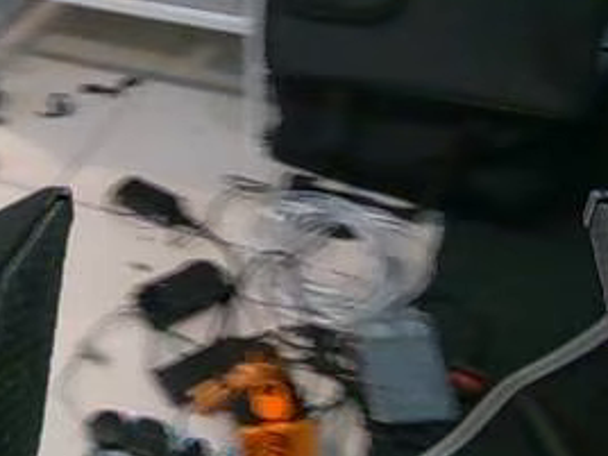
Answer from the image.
depth of the surface at (284,203)
In m, please. Roughly is fine.
=> I'd say 1.3 meters.
What's the z-distance of the surface at (132,423) from the camera? In m, please. Roughly is fine.
=> About 1.0 meters.
The surface at (182,257) is how far from the camera? In m, please. Roughly is fine.
=> It's roughly 1.2 meters from the lens.
Which is nearer to the camera, would you say: the surface at (441,223) or the surface at (173,368)?
=> The surface at (173,368), it seems.
From the surface at (173,368), how far is the surface at (441,223)? In m, please. Roughly is fine.
=> It's about 0.4 meters.
